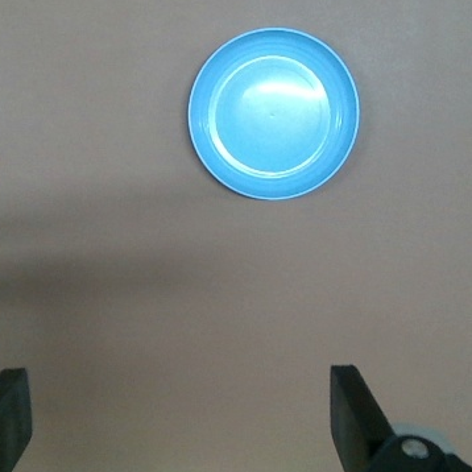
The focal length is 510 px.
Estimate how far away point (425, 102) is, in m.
0.605
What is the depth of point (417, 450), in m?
0.103
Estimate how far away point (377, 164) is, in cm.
61.7
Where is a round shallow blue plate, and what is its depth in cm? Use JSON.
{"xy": [274, 99], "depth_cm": 60.7}
